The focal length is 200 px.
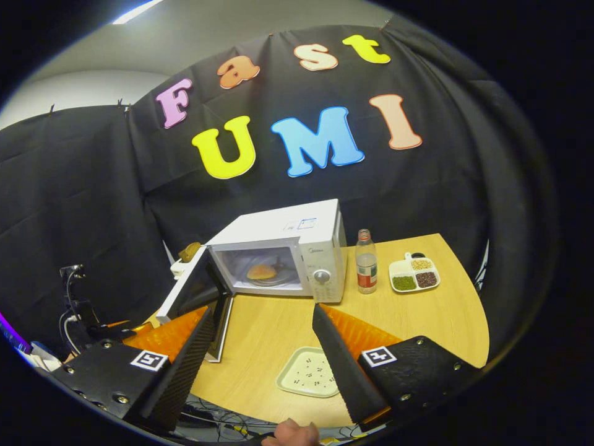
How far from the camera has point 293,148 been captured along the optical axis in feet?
2.52

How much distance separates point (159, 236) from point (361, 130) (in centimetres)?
131.6

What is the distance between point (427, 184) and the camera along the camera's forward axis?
0.69 meters

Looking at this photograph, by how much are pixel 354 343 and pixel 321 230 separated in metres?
0.41

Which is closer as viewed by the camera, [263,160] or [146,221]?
[263,160]

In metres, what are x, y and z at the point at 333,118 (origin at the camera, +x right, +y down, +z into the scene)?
(0.166, -0.477, 0.695)

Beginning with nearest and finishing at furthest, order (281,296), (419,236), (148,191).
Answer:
(281,296)
(419,236)
(148,191)

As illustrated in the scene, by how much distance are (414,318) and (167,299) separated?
58.7 centimetres

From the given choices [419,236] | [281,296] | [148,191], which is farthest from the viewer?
[148,191]

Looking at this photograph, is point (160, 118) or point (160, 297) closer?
point (160, 118)

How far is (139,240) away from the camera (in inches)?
36.64

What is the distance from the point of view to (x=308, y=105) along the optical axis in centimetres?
69.4

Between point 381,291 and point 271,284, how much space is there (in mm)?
351

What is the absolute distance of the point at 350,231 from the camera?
831 mm

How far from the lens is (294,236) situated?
495mm

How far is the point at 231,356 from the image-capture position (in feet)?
1.26

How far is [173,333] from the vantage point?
0.281 ft

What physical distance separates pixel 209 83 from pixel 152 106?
0.40 meters

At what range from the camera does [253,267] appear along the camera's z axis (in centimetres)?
70.9

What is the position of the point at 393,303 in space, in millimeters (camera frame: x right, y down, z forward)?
(280, 245, 467)

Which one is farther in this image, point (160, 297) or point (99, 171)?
point (160, 297)

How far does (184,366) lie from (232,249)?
52.1cm

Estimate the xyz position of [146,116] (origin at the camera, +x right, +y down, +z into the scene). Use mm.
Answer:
(-843, -747, 757)
